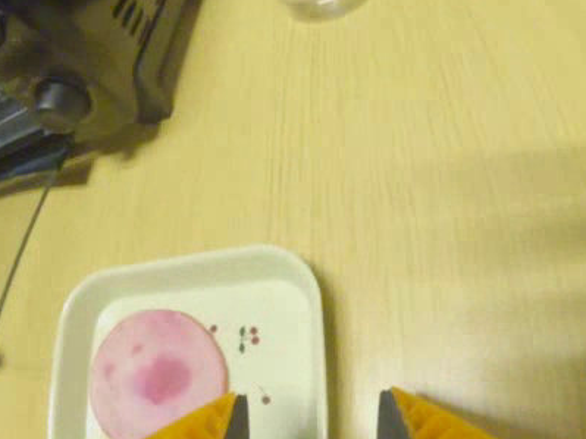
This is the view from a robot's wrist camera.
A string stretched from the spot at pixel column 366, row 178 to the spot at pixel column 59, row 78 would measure 0.170 m.
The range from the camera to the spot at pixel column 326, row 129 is 0.223 m.
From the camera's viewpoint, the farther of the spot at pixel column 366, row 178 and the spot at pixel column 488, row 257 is the spot at pixel column 366, row 178.
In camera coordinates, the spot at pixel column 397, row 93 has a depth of 0.217 m.
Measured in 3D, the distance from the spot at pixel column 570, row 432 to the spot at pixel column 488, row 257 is 0.078 m.
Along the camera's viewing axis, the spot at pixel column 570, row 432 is 0.118 m out.
